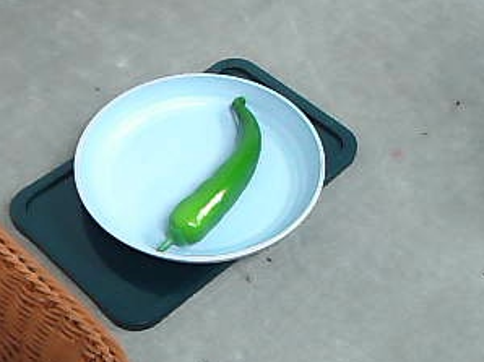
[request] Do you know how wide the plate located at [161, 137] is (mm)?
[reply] 202
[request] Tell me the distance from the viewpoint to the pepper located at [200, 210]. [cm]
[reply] 56.8
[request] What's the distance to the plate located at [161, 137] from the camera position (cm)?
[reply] 64.0
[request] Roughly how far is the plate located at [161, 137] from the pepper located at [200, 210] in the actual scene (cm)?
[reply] 10.4
